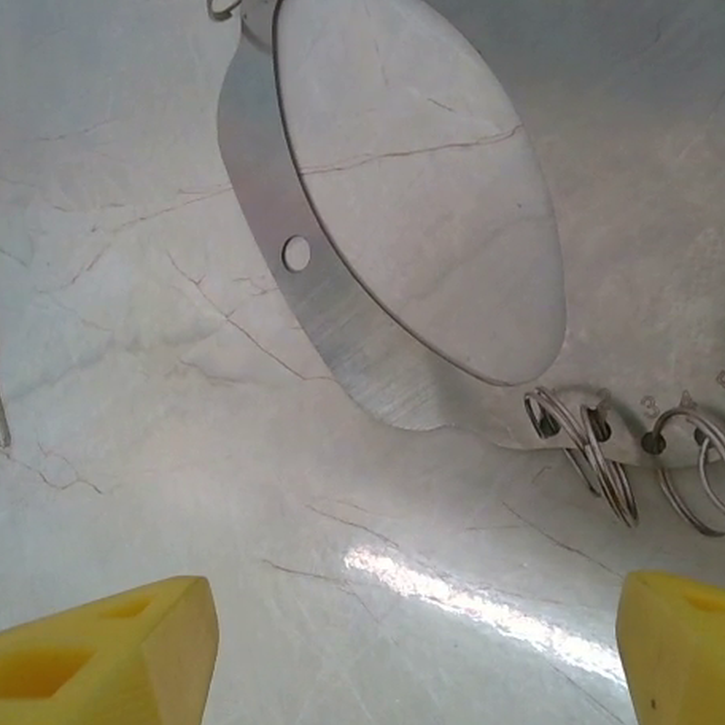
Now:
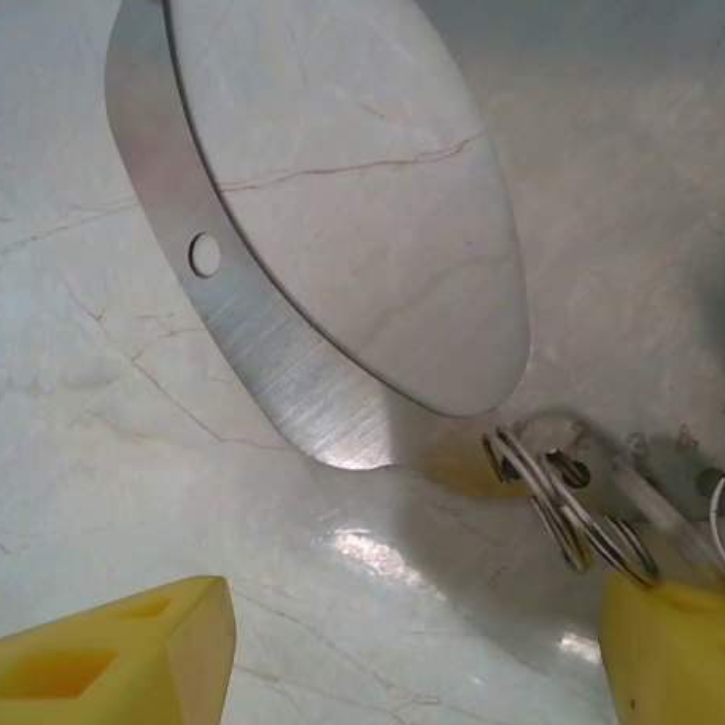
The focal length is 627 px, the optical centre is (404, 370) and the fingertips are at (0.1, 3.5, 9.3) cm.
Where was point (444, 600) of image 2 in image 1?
[494, 498]
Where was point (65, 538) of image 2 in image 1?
[156, 475]
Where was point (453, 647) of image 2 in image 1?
[502, 538]
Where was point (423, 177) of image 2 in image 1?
[484, 155]
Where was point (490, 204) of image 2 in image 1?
[536, 174]
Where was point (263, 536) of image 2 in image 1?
[337, 459]
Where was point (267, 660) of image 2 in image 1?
[338, 566]
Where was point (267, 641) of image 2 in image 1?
[339, 549]
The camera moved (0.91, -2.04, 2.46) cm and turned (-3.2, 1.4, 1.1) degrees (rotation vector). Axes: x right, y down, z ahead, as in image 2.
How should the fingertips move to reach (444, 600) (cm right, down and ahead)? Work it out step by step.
In image 1: (494, 498)
Lens distortion: small
Corrected for the turn = (494, 498) rotated by (3.2, -1.4, -1.1) degrees = (480, 460)
Disparity in y = 460 - 600 = -140 px
Pixels from centre = 460 - 370 = 90 px
Depth = (focal length * move down - pixels from centre * move ahead) / disparity = (627 * (-2.04) - 90 * 2.46) / (-140) = (-1279.08 - 221.4) / (-140) = -1500.48 / (-140) = 10.7 cm
Right of the camera = (x - centre x) * depth / focal length = (444 - 404) * 10.7 / 627 = 0.7 cm
Down from the camera = (y - centre y) * depth / focal length = (600 - 370) * 10.7 / 627 = 3.9 cm
Offset = (right, down, depth) - fingertips = (0.7, 3.9, 10.7) - (0.1, 3.5, 9.3) = (0.6, 0.4, 1.4) cm
Between the fingers? maybe
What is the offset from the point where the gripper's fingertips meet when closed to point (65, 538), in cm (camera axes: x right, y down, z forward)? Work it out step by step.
In image 1: (156, 475)
Lens distortion: small
Corrected for the turn = (156, 475) rotated by (3.2, -1.4, -1.1) degrees = (142, 445)
Disparity in y = 445 - 538 = -93 px
Pixels from centre = 445 - 370 = 75 px
Depth = (focal length * move down - pixels from centre * move ahead) / disparity = (627 * (-2.04) - 75 * 2.46) / (-93) = (-1279.08 - 184.5) / (-93) = -1463.58 / (-93) = 15.7 cm
Right of the camera = (x - centre x) * depth / focal length = (65 - 404) * 15.7 / 627 = -8.5 cm
Down from the camera = (y - centre y) * depth / focal length = (538 - 370) * 15.7 / 627 = 4.2 cm
Offset = (right, down, depth) - fingertips = (-8.5, 4.2, 15.7) - (0.1, 3.5, 9.3) = (-8.6, 0.7, 6.4) cm
Between the fingers? no
